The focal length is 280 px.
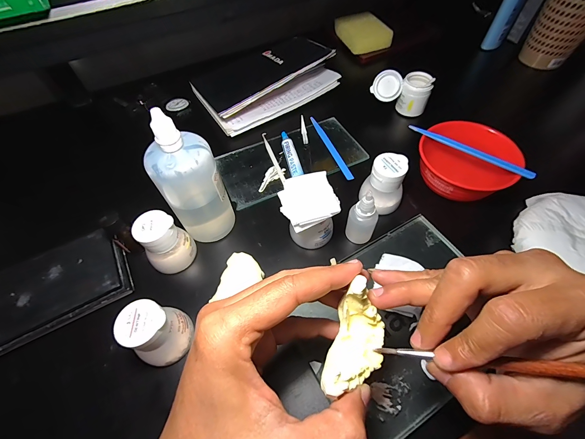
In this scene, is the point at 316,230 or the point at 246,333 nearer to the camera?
the point at 246,333

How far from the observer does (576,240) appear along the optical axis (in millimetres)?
274

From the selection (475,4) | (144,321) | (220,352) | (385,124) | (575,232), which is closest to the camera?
(220,352)

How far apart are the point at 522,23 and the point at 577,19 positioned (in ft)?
0.366

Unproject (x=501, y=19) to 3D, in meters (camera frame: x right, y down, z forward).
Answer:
(0.376, -0.359, 0.501)

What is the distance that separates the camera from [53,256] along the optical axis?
302mm

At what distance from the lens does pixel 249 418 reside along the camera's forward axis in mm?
131

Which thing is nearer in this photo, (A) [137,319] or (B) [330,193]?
(A) [137,319]

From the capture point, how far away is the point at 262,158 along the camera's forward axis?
39.9 cm

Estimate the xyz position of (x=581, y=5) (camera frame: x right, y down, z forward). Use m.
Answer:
(0.429, -0.318, 0.413)

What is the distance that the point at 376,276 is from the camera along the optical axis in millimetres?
209

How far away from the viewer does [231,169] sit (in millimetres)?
392

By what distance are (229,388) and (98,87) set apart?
58.7cm

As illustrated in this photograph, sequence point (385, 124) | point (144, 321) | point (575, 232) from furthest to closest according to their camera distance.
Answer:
point (385, 124)
point (575, 232)
point (144, 321)

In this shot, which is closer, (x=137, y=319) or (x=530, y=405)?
(x=530, y=405)

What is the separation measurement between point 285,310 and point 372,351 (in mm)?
72

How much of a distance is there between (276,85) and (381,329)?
0.370m

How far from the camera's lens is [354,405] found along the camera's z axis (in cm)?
13.8

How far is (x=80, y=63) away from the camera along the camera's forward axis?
48.1 cm

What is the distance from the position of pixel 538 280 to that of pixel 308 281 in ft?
0.407

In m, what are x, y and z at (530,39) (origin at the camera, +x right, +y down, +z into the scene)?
(0.416, -0.315, 0.488)

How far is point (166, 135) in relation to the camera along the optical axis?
229 mm

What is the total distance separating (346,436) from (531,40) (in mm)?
670
